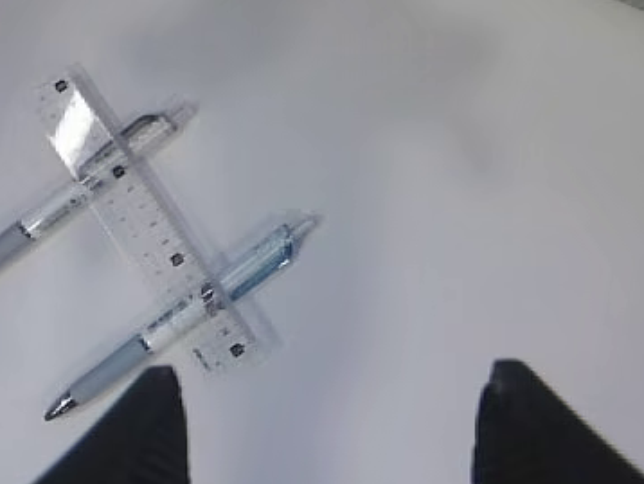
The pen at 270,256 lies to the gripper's left.
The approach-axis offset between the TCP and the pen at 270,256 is 26.3 cm.
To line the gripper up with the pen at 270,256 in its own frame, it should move 2.0 cm to the left and 11.8 cm down.
